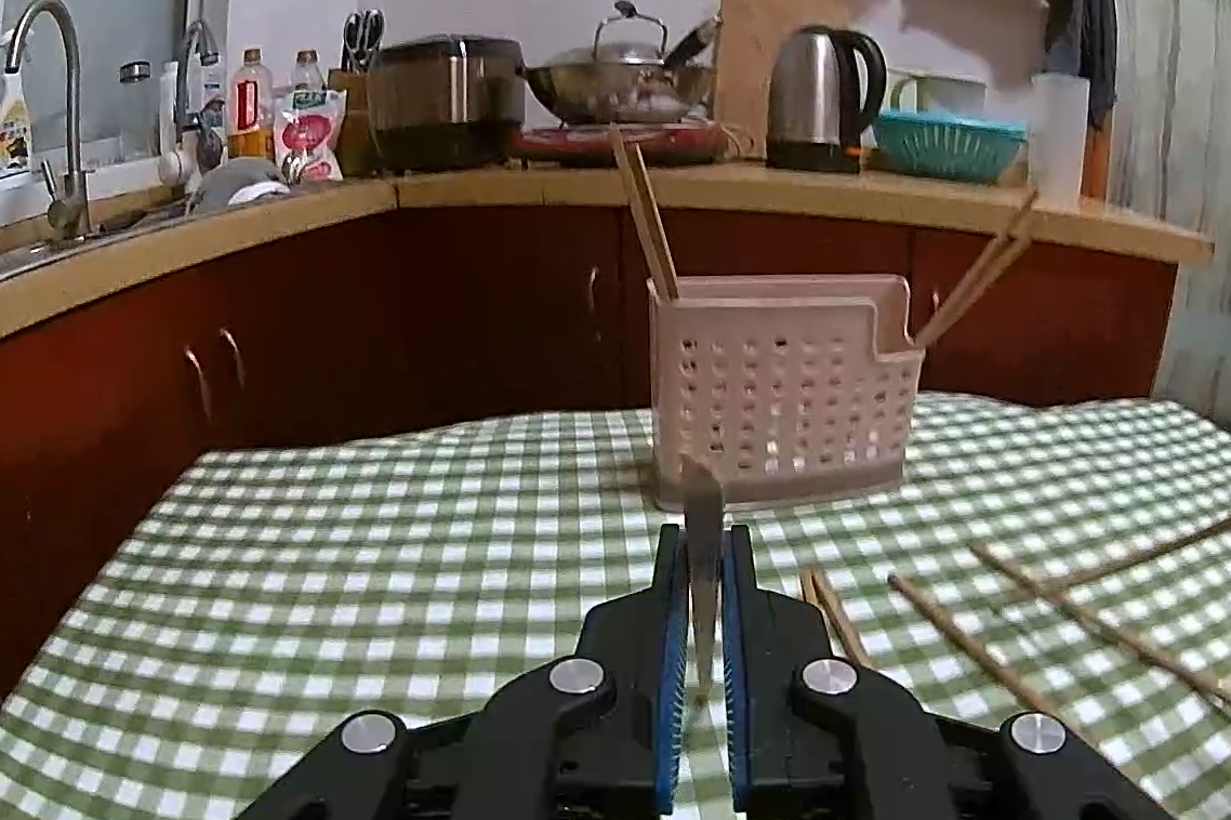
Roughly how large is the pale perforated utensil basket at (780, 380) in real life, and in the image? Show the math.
Actual size ≈ 15.6 cm
Opposite edges: (784, 275), (792, 502)
Apparent size = √((792 − 784)² + (502 − 275)²) = 227 px
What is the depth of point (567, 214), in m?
0.840
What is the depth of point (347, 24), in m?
1.005
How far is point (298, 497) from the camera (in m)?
0.430
